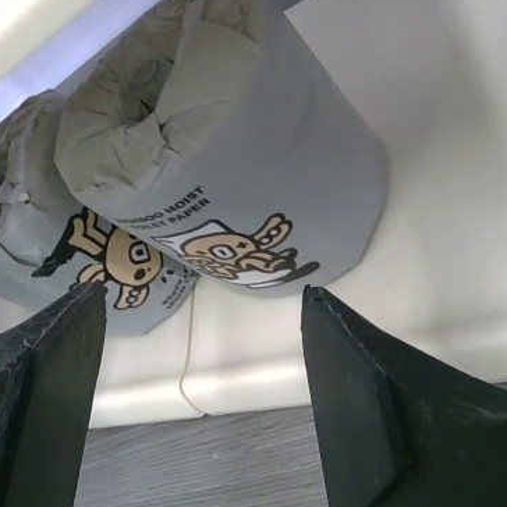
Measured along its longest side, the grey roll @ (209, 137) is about 134 mm.
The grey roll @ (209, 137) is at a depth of 173 mm.
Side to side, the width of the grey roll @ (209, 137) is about 90 mm.
